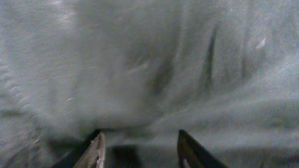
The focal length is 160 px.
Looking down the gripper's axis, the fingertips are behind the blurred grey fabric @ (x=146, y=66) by 19 millimeters.
